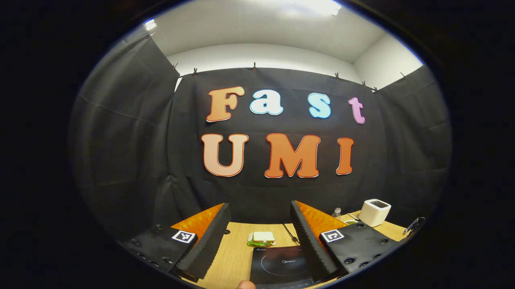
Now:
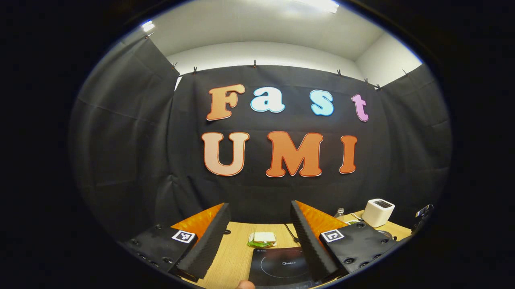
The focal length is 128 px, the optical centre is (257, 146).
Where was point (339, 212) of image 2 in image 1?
[336, 212]
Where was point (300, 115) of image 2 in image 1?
[298, 117]
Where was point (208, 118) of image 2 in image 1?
[208, 119]
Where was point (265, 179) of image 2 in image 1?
[264, 180]
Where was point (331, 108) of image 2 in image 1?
[328, 110]
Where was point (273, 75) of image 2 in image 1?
[272, 77]
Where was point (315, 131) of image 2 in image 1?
[312, 134]
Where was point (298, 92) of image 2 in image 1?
[297, 95]
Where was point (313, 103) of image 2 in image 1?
[311, 106]
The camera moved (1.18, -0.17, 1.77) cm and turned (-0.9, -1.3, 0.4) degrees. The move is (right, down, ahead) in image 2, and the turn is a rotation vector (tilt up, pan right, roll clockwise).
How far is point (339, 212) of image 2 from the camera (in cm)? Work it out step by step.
In image 1: (336, 212)
Lens distortion: too large to triangulate
Estimated depth ≈ 41.2 cm
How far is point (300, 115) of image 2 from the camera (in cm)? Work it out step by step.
In image 1: (298, 117)
Lens distortion: too large to triangulate
Estimated depth ≈ 78.9 cm
